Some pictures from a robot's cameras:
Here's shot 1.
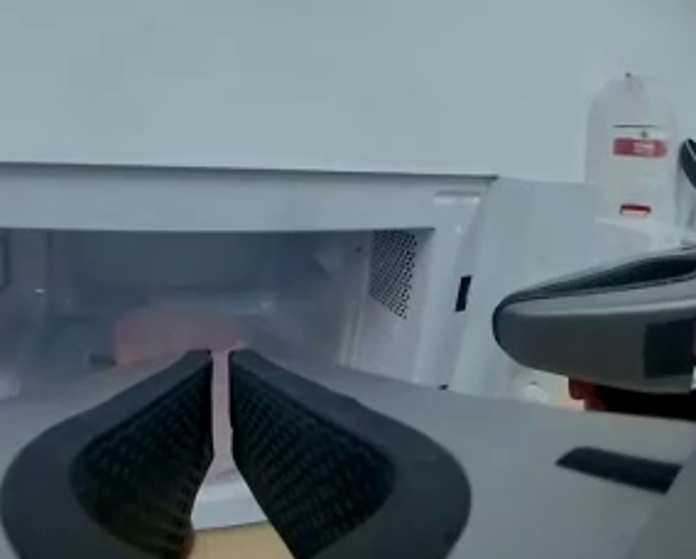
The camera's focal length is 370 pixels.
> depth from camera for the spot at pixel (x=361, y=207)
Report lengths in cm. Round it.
19 cm
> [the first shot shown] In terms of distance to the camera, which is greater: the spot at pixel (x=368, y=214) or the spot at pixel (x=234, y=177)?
the spot at pixel (x=368, y=214)
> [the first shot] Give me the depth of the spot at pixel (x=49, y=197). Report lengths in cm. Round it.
12 cm
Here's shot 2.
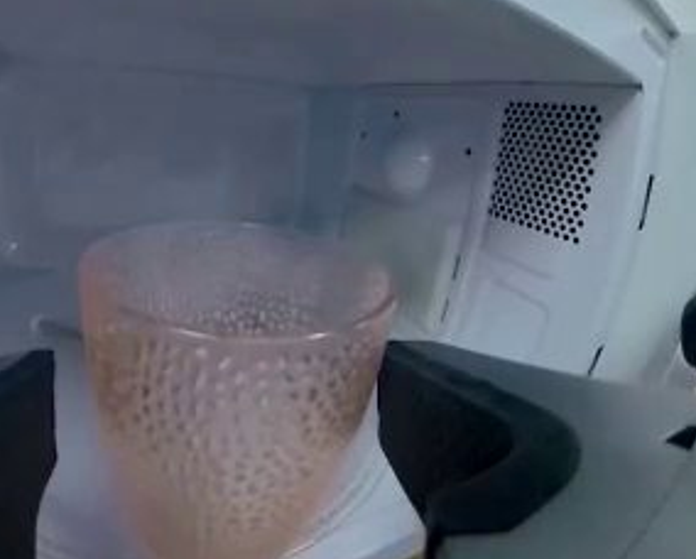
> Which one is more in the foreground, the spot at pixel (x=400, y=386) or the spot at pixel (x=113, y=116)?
the spot at pixel (x=400, y=386)
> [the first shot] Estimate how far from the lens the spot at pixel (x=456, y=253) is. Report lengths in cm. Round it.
23 cm
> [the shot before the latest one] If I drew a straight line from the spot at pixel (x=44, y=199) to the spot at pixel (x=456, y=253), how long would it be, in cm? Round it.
22 cm
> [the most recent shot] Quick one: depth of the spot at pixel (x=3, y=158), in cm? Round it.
18 cm
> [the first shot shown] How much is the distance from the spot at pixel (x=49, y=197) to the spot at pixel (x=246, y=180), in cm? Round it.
9 cm
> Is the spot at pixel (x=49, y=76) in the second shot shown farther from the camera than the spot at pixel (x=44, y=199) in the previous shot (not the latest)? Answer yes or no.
yes
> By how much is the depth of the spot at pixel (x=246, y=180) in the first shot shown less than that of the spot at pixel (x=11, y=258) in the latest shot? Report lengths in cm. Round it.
6 cm
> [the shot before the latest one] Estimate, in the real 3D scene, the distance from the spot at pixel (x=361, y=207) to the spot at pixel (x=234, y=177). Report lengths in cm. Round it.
7 cm
